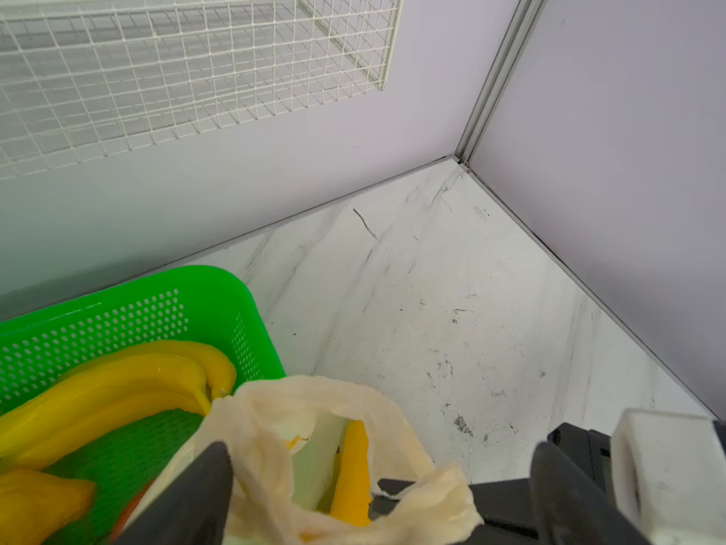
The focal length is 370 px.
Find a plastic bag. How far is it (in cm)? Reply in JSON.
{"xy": [448, 521], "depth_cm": 13.2}
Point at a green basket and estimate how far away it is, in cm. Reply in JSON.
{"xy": [4, 361], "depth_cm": 35.1}
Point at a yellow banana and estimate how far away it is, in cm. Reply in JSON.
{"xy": [130, 375], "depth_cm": 36.5}
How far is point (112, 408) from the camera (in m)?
0.372
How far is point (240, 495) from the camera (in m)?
0.097
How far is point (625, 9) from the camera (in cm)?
53.7
